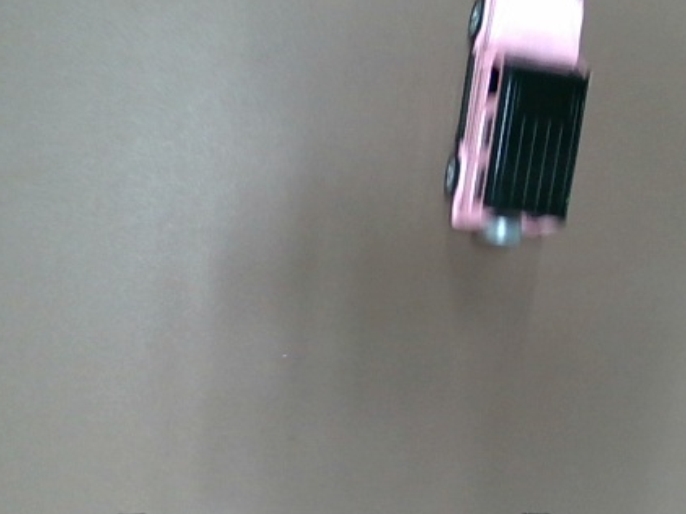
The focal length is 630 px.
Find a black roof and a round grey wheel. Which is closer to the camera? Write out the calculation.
Black roof: pixel (538, 117), depth ≈ 27.9 cm
Round grey wheel: pixel (480, 4), depth ≈ 31.0 cm
Comparison: 27.9 < 31.0
Closer: black roof
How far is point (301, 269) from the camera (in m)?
0.325
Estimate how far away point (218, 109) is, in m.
0.306
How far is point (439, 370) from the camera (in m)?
0.347
